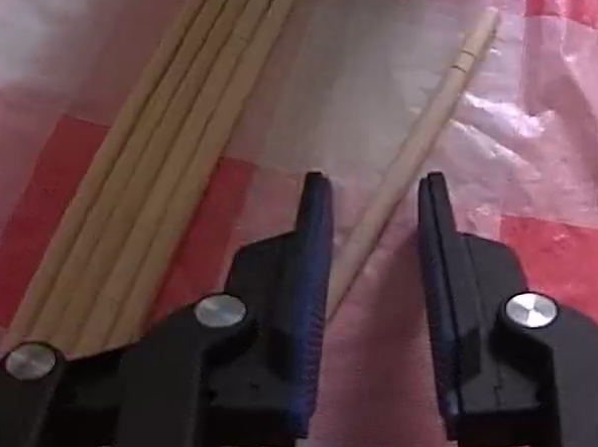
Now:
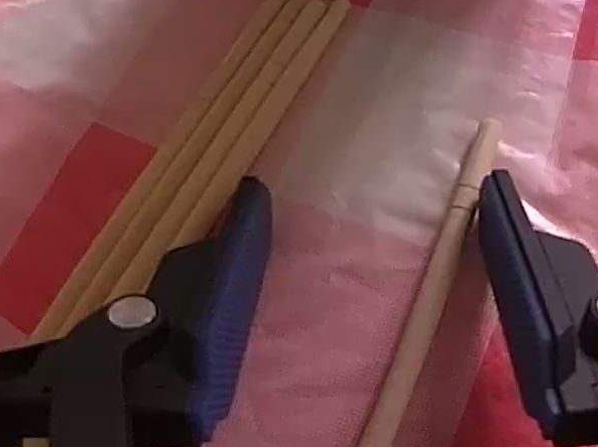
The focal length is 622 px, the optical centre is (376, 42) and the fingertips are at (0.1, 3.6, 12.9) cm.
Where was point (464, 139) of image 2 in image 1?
[435, 95]
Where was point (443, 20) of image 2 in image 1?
out of view
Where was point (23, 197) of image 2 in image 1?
[0, 200]
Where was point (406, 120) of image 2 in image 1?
[377, 82]
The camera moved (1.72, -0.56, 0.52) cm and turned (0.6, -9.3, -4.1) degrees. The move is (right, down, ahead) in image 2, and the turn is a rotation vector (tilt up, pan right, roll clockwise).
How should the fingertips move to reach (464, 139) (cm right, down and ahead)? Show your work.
Same point in image 1: (435, 95)
Lens distortion: small
Corrected for the turn = (435, 95) rotated by (-0.6, 9.3, 4.1) degrees = (535, 111)
Parallax in x = 535 − 464 = 71 px
Pixels from centre = 535 − 376 = 159 px
Depth = (focal length × move right − pixels from centre × move ahead) / parallax = (622 × 1.72 − 159 × 0.52) / 71 = (1069.84 − 82.68) / 71 = 987.16 / 71 = 13.9 cm
Right of the camera = (x − centre x) × depth / focal length = (464 − 376) × 13.9 / 622 = 2.0 cm
Down from the camera = (y − centre y) × depth / focal length = (139 − 42) × 13.9 / 622 = 2.2 cm
From the fingertips = (right, down, depth) − fingertips = (2.0, 2.2, 13.9) − (0.1, 3.6, 12.9) = (1.9, -1.4, 1.0) cm
Is that point where the fingertips would close? maybe
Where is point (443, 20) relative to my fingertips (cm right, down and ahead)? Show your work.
Same point in image 1: out of view, so can't triangulate
Estimated depth ≈ 16.0 cm
Right of the camera = (x − centre x) × depth / focal length = (443 − 376) × 16.0 / 622 = 1.7 cm
Down from the camera = (y − centre y) × depth / focal length = (20 − 42) × 16.0 / 622 = -0.6 cm
From the fingertips = (right, down, depth) − fingertips = (1.7, -0.6, 16.0) − (0.1, 3.6, 12.9) = (1.6, -4.2, 3.1) cm
Is that point where the fingertips would close? no
